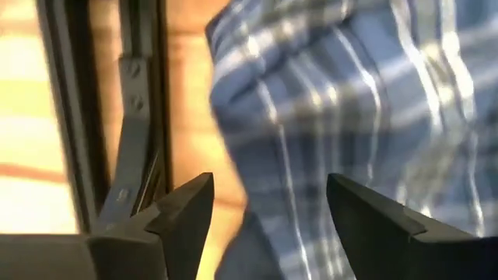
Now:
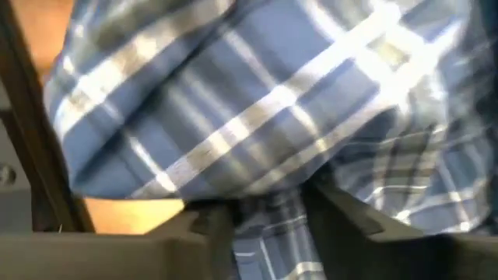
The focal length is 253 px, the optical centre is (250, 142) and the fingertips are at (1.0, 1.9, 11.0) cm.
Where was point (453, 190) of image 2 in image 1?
[476, 201]
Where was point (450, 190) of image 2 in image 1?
[474, 199]
